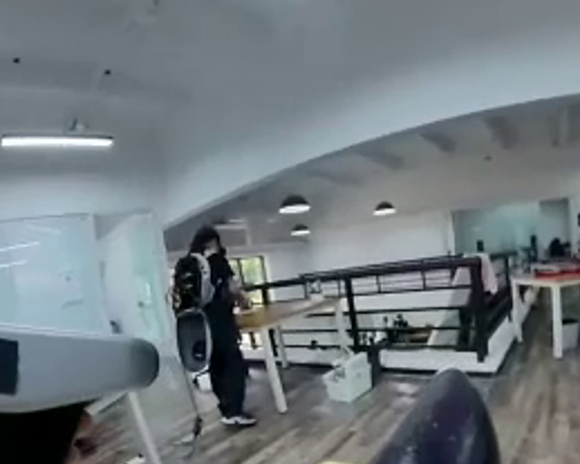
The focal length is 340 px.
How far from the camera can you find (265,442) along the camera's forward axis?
2163mm

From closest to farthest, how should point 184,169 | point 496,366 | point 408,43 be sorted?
1. point 496,366
2. point 408,43
3. point 184,169

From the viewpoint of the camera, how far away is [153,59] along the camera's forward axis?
4169 millimetres

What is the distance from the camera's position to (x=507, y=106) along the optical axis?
228.4cm

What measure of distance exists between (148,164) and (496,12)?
5.072m

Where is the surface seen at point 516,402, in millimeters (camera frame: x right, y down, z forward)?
(1426, 1090, 1656)

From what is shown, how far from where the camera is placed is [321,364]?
11.777 feet

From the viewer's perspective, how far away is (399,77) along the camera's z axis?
9.680 feet

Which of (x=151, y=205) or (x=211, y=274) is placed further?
(x=151, y=205)

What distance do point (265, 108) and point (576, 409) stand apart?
4201mm

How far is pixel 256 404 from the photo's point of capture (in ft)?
9.661

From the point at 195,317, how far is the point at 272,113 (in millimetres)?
2416

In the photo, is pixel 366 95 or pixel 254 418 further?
pixel 366 95

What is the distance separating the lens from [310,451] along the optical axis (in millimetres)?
1881

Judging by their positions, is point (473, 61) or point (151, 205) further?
point (151, 205)

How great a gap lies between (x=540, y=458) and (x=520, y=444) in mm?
167

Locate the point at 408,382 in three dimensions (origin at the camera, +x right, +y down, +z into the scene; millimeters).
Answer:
(954, 1267, 2554)

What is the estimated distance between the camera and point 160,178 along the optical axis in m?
5.756

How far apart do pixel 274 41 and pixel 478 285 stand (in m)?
3.518

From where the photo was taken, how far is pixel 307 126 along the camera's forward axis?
3669mm

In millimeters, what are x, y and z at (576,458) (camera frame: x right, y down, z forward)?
(1279, 1036, 937)

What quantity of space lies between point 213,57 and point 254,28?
688mm

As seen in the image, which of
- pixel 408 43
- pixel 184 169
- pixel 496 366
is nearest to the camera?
pixel 496 366
